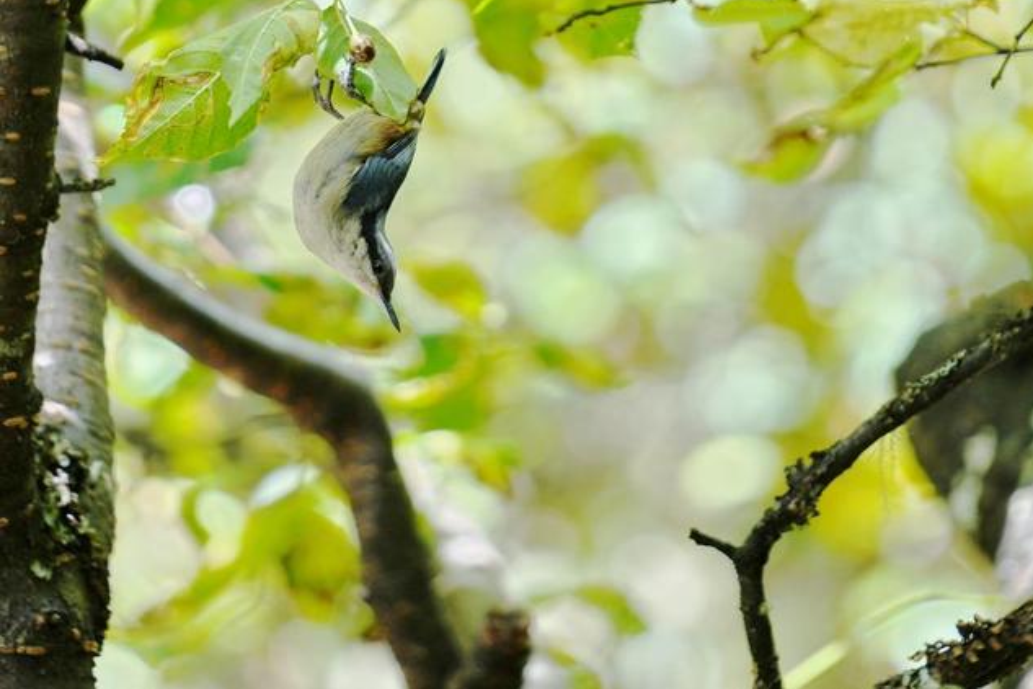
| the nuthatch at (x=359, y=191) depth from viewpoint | 92.3 cm |
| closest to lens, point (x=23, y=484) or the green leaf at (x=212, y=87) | the green leaf at (x=212, y=87) |
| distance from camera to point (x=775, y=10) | 94.8 cm |
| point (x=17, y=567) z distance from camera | 95.3 cm |
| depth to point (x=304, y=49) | 80.1 cm |
